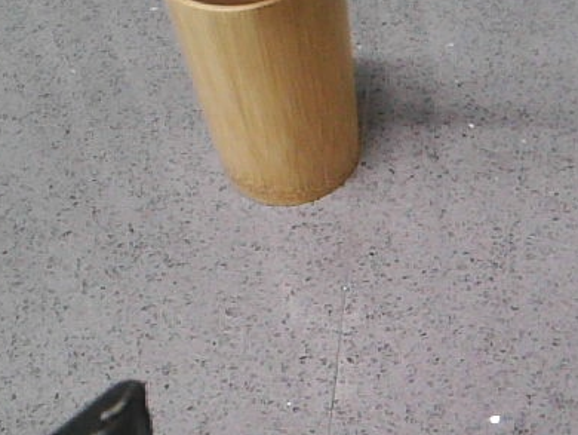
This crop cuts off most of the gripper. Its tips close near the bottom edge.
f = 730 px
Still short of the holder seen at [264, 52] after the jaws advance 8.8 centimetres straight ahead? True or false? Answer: true
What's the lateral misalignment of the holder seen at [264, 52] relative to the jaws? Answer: 53 millimetres to the left
